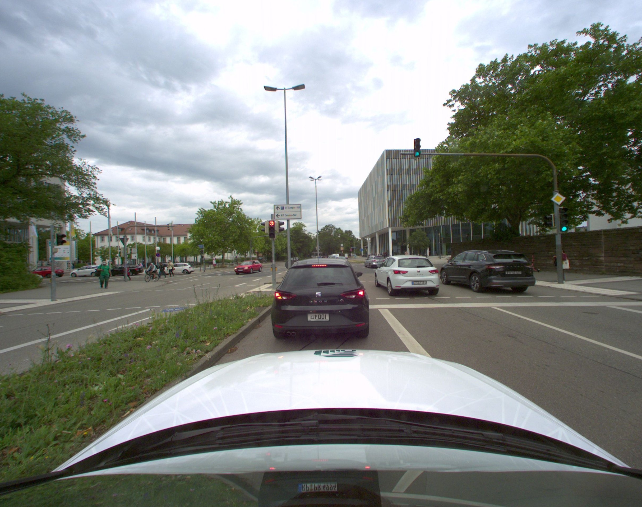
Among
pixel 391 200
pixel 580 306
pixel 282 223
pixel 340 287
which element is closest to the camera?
pixel 340 287

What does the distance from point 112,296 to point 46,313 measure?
4.94 meters

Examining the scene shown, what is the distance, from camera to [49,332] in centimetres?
632

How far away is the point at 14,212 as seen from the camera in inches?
758

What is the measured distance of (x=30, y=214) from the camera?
20.9 metres

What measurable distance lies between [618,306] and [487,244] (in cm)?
1559

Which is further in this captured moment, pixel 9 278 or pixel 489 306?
pixel 9 278

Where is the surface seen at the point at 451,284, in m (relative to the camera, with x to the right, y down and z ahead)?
(6.10, 1.44, 11.76)

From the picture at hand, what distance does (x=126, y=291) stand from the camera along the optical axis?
16042mm

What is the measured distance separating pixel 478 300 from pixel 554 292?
3.92 meters

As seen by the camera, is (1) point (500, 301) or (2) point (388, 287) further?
(2) point (388, 287)

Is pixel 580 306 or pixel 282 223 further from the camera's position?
pixel 282 223

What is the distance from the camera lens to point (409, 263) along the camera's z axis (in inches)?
329

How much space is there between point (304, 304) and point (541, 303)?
723 cm

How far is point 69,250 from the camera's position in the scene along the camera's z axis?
38.6 meters

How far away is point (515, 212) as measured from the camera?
21667mm

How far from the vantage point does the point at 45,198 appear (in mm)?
25927

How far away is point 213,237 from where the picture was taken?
41.8 meters

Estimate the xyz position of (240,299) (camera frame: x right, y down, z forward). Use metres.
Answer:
(-2.37, 1.33, 7.70)

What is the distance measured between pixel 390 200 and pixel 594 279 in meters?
55.9

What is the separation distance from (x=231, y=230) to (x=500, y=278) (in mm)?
40733

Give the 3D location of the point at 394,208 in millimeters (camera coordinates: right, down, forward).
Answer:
(18928, -11534, 65246)

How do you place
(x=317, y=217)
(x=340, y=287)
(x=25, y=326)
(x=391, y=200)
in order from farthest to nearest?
(x=391, y=200) → (x=317, y=217) → (x=25, y=326) → (x=340, y=287)
